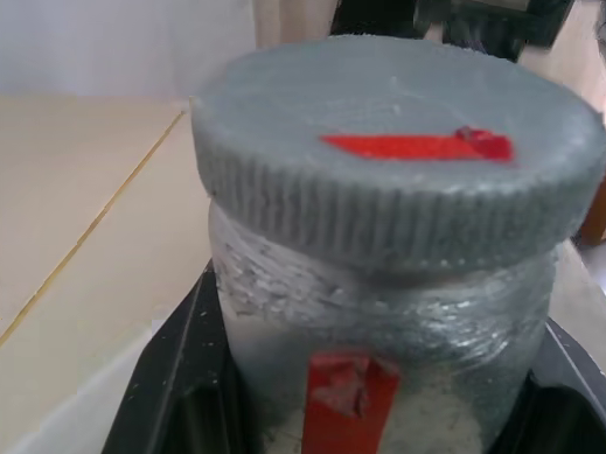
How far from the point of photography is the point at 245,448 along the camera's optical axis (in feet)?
0.226

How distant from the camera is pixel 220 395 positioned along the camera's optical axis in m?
0.059

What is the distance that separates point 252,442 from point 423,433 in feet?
0.083

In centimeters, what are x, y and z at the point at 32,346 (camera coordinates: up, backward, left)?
(-7.2, -27.4, 16.3)

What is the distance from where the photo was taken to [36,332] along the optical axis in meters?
0.283

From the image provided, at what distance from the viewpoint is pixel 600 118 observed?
62 millimetres

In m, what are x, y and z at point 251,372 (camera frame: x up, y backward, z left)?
(-0.020, -0.061, 0.007)

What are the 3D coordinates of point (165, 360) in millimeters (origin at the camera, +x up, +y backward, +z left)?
(-18, -63, 19)

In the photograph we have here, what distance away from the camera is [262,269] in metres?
0.055

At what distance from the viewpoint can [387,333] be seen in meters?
0.053

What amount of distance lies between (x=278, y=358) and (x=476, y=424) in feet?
0.093

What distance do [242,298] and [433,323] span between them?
23 mm

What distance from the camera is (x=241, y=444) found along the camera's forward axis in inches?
2.61

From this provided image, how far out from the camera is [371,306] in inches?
2.06

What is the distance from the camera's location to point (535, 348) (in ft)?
0.206

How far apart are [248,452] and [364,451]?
20 millimetres

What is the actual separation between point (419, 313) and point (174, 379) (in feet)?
0.106
